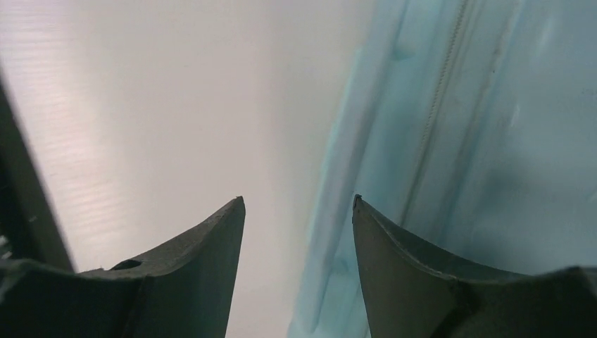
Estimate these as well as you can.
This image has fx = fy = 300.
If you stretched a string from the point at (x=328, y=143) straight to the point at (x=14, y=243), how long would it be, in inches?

approx 9.5 in

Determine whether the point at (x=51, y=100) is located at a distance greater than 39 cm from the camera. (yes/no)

no

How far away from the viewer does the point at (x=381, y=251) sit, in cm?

9.7 cm, roughly.

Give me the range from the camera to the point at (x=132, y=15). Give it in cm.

19.8 cm, roughly.

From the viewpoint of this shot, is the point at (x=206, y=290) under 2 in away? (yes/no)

no

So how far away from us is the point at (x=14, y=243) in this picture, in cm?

That's 21.0 cm.

